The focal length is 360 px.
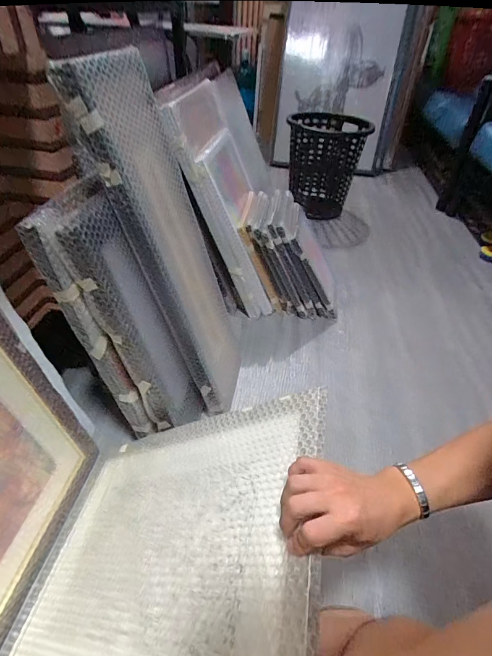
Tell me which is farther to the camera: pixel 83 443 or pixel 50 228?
pixel 83 443

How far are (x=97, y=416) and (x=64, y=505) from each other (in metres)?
0.186

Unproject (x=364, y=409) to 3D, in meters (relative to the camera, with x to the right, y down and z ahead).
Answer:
(0.304, 0.208, 0.930)

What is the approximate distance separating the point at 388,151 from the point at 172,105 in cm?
184.2

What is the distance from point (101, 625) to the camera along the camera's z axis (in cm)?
45.7

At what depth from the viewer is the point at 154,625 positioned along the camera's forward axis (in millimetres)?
408

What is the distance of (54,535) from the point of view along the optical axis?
24.88 inches

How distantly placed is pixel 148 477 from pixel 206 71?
1513 mm

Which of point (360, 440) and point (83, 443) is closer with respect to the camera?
point (83, 443)

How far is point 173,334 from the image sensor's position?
0.679 metres

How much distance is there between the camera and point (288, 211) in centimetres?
115.7

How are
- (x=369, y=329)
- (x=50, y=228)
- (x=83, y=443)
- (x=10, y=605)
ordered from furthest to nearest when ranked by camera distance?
(x=369, y=329)
(x=83, y=443)
(x=10, y=605)
(x=50, y=228)

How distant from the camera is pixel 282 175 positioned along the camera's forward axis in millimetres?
2069

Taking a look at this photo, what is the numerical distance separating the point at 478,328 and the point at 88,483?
49.71 inches

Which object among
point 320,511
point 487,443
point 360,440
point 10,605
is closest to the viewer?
point 320,511

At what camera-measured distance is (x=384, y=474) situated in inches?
15.83

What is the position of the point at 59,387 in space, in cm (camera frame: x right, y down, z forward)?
(-34.4, 11.0, 66.9)

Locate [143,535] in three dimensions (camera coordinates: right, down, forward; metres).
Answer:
(-0.146, 0.298, 0.521)

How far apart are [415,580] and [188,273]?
0.688 meters

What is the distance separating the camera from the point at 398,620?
0.294 metres

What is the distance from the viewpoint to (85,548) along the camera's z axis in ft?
1.889

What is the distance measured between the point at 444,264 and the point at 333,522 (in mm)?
1476

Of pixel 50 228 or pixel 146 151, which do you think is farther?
pixel 146 151
